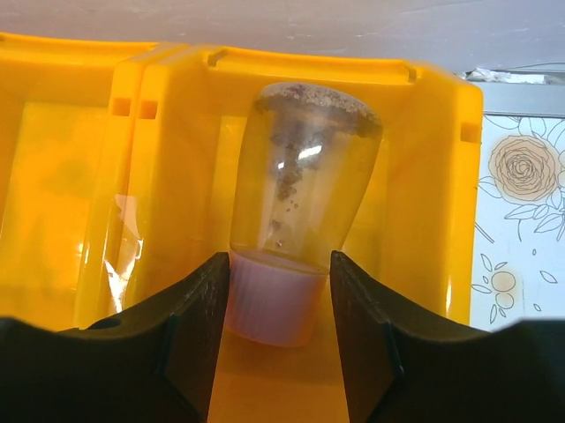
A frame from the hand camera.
Operator: Which is closer: the spot at pixel [177, 173], the spot at pixel [485, 92]? Reply in plain English.
Robot: The spot at pixel [177, 173] is in front.
Operator: Which is closest to the camera between the spot at pixel [113, 343] and the spot at pixel [489, 250]? Reply in plain English.
Robot: The spot at pixel [113, 343] sits closer.
Operator: I wonder if the spot at pixel [494, 199] is further away from the camera than the spot at pixel [404, 93]. Write 1 for yes and 0 for no.
Robot: 1
Operator: Has the spot at pixel [119, 328] got more than 30 mm of space between it and the camera? Write 1 for yes and 0 for no.
Robot: 1
